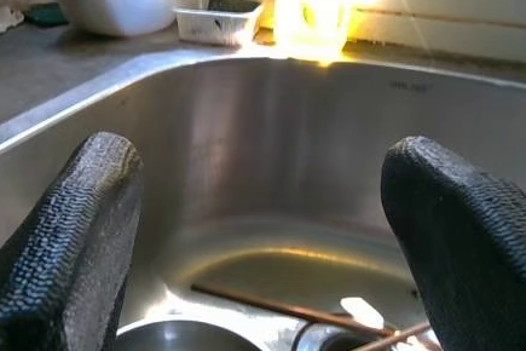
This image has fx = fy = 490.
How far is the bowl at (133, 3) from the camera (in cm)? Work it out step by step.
Physical span ~ 12.1 cm
Endpoints: (59, 3), (179, 3)
Apparent span = 179 - 59 = 120 px
Distance = focal length * physical span / apparent span = 490 * 12.1 / 120 = 49.4 cm
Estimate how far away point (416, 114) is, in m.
0.444
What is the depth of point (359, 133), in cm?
46.9
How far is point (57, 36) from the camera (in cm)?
51.1
